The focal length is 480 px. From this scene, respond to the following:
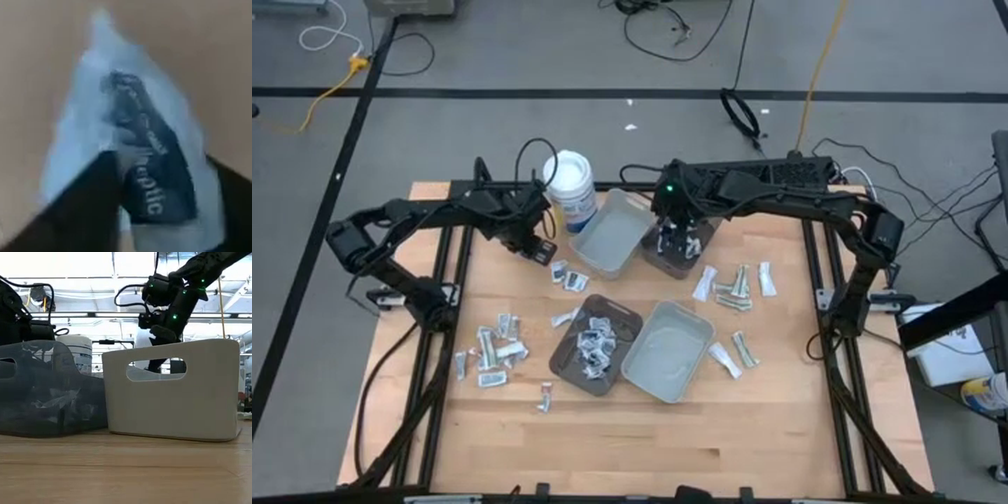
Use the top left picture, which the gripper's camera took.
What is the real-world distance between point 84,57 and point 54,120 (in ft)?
0.051

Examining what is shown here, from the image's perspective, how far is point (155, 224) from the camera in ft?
0.311

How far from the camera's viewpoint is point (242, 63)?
10.3 centimetres

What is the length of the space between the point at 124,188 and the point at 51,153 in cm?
2.1

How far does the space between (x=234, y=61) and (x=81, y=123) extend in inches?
1.38

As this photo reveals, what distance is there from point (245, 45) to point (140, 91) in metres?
0.026

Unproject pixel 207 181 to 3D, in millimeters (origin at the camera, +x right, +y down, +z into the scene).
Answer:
(15, 10, 90)

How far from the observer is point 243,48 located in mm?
102

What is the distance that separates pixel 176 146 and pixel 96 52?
2.6cm

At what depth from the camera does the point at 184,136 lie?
9.5cm

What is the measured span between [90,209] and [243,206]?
24mm

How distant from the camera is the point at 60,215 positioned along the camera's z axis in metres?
0.075

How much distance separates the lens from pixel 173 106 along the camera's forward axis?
0.317 ft

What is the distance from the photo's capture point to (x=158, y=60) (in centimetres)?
10.2

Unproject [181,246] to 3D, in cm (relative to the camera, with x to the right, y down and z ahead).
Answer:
(1.0, 2.3, 9.4)

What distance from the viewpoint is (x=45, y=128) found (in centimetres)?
10.6

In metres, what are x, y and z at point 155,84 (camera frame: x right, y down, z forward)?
(0.006, -0.008, 0.096)

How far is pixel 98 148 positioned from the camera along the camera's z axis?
96mm
